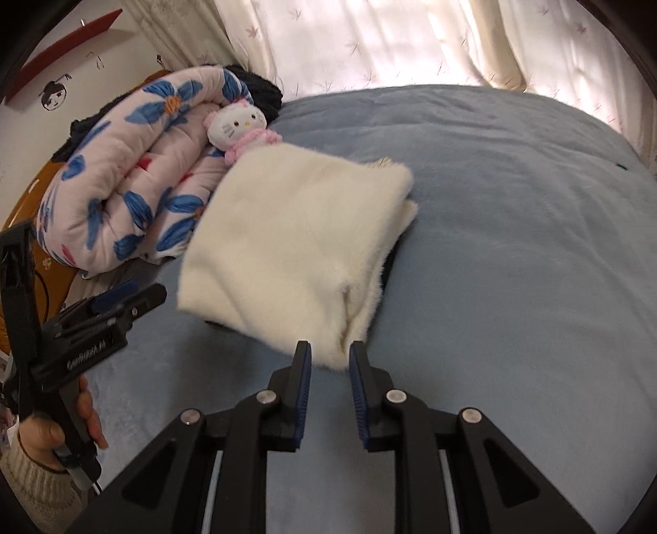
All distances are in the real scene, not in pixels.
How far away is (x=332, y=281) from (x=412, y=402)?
174mm

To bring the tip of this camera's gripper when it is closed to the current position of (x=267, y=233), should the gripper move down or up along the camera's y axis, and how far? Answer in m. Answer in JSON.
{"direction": "up", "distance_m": 0.095}

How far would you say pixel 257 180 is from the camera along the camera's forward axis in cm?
32.6

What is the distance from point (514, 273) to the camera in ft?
0.869

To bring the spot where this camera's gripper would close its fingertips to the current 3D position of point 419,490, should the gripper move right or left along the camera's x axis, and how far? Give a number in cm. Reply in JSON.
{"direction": "right", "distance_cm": 2.0}

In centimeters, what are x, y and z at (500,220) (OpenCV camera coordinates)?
(25.7, -9.4, 30.7)

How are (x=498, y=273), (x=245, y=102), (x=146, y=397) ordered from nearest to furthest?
(x=498, y=273) → (x=146, y=397) → (x=245, y=102)

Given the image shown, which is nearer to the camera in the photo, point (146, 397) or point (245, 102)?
point (146, 397)

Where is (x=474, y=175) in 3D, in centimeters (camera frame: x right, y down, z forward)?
(25.5, -18.8, 36.1)

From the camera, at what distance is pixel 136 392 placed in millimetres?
343

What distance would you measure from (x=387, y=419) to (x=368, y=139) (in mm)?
582

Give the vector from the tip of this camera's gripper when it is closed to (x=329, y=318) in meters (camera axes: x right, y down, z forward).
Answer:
(-0.002, -0.003, 0.102)

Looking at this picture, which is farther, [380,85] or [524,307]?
[380,85]

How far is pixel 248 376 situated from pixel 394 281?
0.761ft

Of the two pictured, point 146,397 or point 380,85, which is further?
point 380,85

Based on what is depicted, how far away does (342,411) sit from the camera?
0.817 feet

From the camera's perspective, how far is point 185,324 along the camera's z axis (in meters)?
0.394

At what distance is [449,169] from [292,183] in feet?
0.930

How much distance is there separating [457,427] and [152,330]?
53.7 cm

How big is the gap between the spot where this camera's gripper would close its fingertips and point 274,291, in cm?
14.9

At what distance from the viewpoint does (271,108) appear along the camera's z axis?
0.743 meters

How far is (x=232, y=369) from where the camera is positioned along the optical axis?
0.324 m

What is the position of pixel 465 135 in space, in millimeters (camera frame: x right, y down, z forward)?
(298, -321, 422)

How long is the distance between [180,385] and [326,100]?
3.106 ft

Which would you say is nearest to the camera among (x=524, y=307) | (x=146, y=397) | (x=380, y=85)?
(x=524, y=307)

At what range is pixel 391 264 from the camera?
0.330m

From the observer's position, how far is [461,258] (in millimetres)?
302
